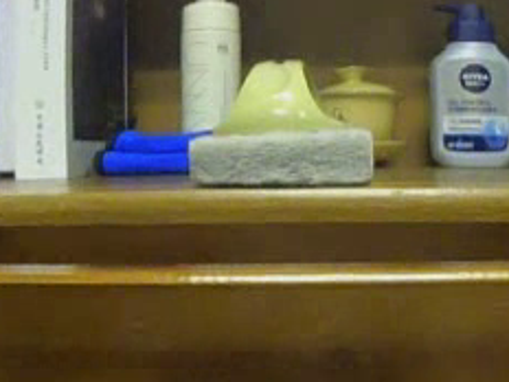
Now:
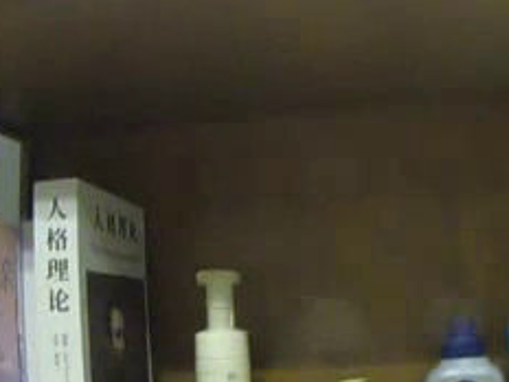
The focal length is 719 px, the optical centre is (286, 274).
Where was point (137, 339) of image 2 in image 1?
[117, 17]
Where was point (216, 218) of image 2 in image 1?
out of view
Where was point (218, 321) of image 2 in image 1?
out of view
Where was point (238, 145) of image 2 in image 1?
out of view
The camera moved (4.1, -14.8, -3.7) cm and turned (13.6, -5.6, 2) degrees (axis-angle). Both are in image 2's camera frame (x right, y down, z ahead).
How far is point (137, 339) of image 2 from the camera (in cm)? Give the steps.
Match in image 1: (117, 17)
Lens distortion: too large to triangulate
Estimated depth ≈ 59.3 cm
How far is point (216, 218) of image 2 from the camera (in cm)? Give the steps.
Match in image 1: out of view, so can't triangulate
Estimated depth ≈ 67.0 cm
